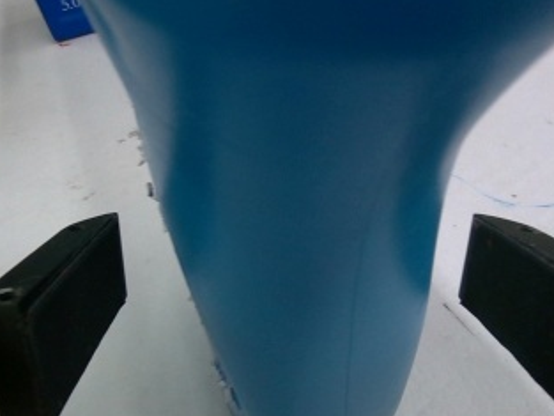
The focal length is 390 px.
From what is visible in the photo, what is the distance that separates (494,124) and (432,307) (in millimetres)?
139

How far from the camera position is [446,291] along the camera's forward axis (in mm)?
166

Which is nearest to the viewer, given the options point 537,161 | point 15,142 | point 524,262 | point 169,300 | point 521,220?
point 524,262

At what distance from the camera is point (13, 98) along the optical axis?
11.65 inches

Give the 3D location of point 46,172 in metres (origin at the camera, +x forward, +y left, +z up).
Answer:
(0.231, 0.143, 0.022)

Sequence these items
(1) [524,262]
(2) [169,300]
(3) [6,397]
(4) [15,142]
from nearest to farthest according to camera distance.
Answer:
(3) [6,397] → (1) [524,262] → (2) [169,300] → (4) [15,142]

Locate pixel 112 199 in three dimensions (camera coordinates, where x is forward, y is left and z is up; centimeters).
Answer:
(21.2, 9.3, 0.5)

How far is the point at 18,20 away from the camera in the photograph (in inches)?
16.21

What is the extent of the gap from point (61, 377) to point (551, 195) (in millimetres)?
224

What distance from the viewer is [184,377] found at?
146 millimetres

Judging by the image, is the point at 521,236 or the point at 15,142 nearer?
the point at 521,236

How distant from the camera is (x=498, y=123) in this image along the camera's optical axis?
241 millimetres

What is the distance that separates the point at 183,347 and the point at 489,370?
0.116m

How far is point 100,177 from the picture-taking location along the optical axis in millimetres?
225

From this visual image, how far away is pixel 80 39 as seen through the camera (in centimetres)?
36.3

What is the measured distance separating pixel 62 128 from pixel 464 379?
0.908 feet

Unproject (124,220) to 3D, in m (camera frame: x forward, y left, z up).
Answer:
(0.202, 0.082, -0.007)

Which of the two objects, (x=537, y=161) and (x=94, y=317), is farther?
(x=537, y=161)

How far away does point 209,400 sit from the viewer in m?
0.140

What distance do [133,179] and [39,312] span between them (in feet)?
0.570

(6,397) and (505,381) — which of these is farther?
(505,381)

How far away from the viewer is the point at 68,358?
68 millimetres
